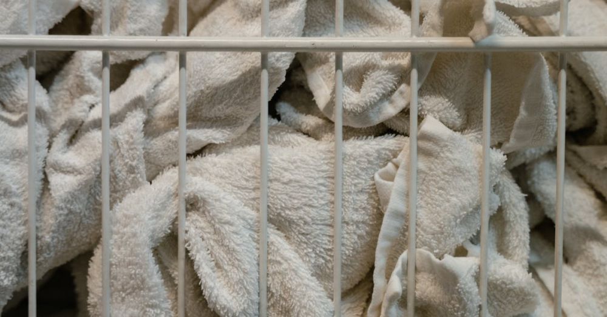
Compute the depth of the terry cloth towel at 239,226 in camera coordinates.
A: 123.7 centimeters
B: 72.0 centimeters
B
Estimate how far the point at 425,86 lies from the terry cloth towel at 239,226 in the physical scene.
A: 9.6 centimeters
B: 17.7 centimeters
B
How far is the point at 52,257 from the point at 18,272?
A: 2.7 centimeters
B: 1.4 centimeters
A
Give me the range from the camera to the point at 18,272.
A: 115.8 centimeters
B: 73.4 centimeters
B
